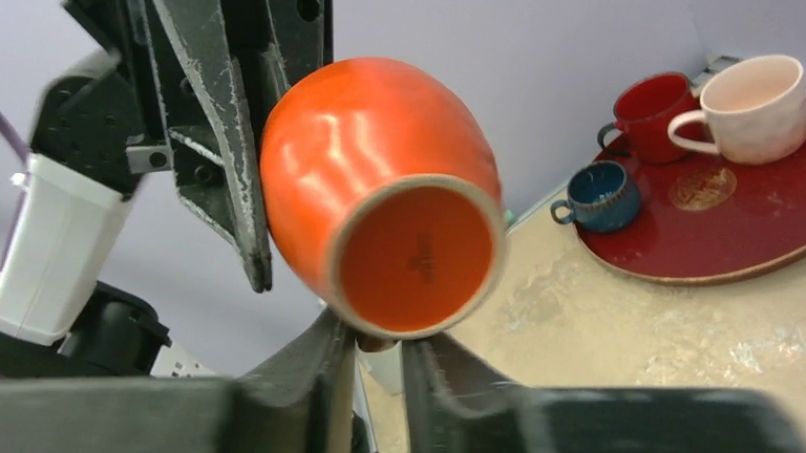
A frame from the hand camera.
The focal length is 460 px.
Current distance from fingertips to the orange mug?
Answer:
75mm
